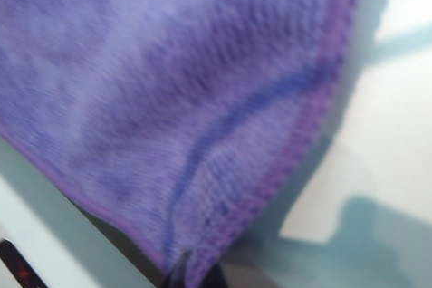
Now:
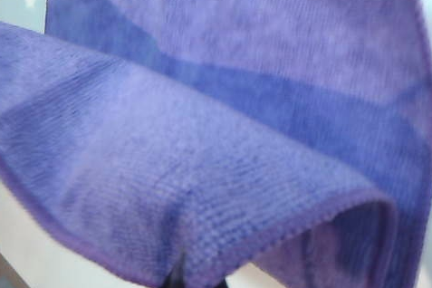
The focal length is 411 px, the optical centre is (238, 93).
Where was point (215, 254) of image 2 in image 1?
moved
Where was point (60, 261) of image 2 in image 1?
out of view
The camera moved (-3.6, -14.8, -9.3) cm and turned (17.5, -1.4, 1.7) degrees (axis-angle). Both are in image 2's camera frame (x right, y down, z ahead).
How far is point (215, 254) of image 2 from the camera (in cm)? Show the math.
Match in image 1: it moved, so can't triangulate
Depth ≈ 8.8 cm
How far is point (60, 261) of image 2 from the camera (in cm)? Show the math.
Match in image 1: out of view, so can't triangulate
Depth ≈ 33.6 cm
